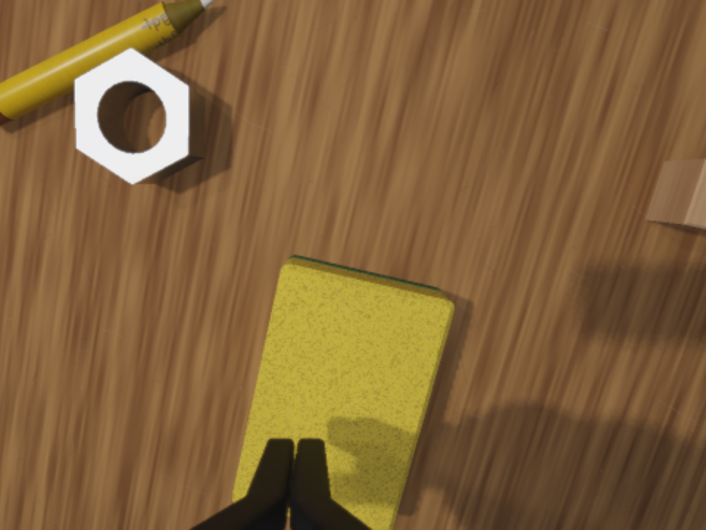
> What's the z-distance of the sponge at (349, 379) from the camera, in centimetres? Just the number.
17.1
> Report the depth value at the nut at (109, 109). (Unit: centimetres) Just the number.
16.5
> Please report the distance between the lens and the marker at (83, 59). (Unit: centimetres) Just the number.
16.2
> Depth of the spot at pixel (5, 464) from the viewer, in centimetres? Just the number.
20.0
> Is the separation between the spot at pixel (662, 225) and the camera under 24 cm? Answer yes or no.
Yes.
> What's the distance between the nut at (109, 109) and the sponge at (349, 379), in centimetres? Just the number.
12.8
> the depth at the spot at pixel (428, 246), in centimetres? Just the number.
18.8
